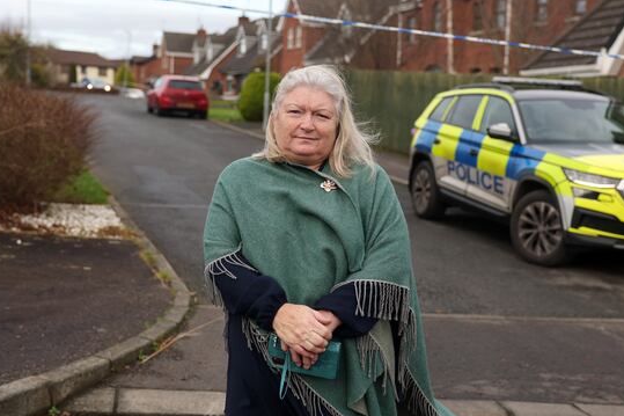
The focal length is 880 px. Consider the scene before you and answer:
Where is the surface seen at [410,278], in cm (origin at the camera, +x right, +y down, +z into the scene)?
(29, 21, 259)

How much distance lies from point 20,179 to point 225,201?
6.88 meters

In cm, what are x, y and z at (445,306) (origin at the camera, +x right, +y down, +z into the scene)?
(110, 81, 727)

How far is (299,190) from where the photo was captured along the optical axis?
257 cm

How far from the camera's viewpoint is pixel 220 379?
16.5ft

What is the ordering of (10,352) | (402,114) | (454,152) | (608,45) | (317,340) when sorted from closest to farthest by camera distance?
(317,340)
(10,352)
(454,152)
(608,45)
(402,114)

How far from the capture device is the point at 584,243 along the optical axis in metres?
8.49

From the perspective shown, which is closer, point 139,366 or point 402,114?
point 139,366

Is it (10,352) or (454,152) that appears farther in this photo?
(454,152)

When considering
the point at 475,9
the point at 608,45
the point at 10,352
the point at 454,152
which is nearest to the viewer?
the point at 10,352

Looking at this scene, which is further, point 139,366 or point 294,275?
point 139,366

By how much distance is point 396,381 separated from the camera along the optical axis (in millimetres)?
2697

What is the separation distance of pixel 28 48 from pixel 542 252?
34.4m

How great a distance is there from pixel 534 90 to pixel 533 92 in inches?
4.1

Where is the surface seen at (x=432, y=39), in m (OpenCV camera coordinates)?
(5.20, -7.25, 37.87)

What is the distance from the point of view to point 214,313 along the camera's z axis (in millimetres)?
6506

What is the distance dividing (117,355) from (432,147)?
710 centimetres

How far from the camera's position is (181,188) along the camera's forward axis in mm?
14012

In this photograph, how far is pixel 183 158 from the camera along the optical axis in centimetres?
1861

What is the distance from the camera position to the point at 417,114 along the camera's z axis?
22108 millimetres

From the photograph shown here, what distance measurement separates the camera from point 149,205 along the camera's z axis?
12.1m

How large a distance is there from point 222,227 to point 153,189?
11.4 m

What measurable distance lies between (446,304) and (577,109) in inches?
149
